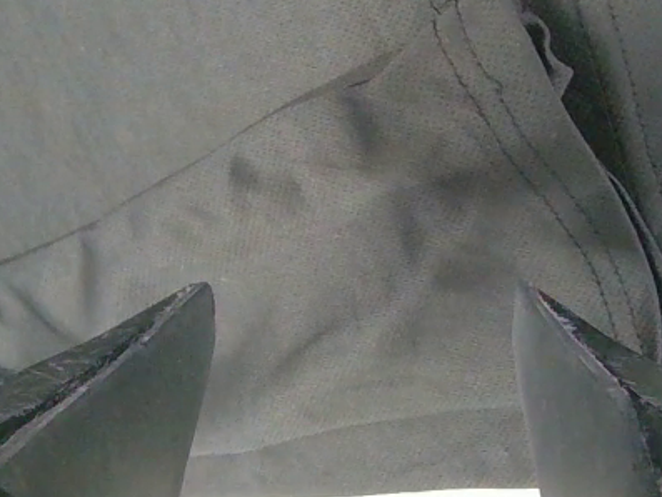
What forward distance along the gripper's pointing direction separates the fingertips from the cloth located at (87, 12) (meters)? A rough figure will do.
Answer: 0.09m
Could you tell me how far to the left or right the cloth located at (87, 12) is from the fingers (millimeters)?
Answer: Left: 82mm
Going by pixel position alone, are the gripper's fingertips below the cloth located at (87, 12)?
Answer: Yes
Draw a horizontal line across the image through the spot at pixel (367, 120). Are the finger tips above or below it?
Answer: Below
